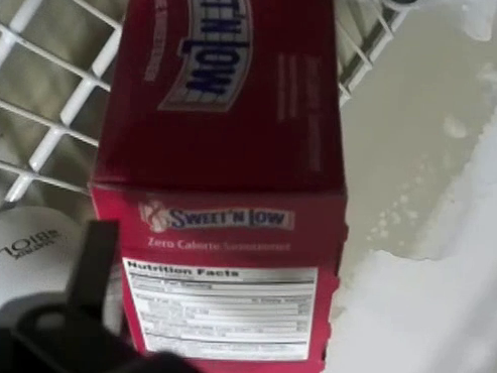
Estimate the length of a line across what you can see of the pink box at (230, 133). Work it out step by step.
Real size ≈ 6.4 cm
Opposite edges: (101, 133), (341, 133)
Size in the image = 341 − 101 = 240 px
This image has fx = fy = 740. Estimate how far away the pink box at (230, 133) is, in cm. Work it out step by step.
Distance = focal length × real size ÷ size in the image = 740 × 6.4 ÷ 240 = 19.7 cm
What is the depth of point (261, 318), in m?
0.225
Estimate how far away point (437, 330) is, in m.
0.495
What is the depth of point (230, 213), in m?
0.189
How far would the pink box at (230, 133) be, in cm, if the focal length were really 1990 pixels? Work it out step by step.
Distance = focal length × real size ÷ size in the image = 1990 × 6.4 ÷ 240 = 53.1 cm
